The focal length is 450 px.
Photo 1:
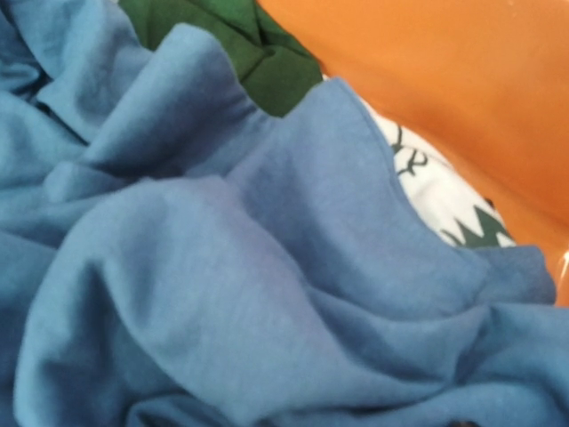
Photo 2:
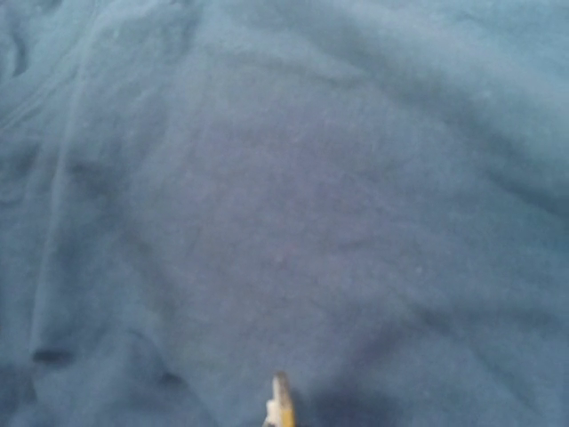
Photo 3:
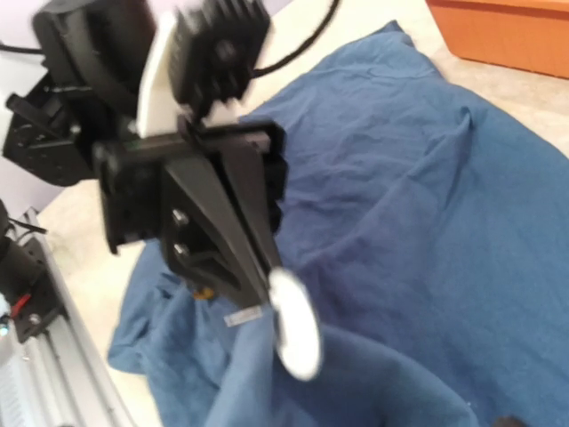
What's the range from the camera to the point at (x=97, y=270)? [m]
approx. 0.498m
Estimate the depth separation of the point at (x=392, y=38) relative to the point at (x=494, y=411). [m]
approx. 0.285m
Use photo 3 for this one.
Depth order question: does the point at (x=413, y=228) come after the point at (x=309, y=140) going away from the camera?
no
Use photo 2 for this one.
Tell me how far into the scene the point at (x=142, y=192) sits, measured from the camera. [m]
approx. 0.173m
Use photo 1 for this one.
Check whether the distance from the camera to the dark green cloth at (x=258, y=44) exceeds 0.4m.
no
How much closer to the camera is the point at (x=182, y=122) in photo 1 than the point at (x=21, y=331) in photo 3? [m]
0.320m
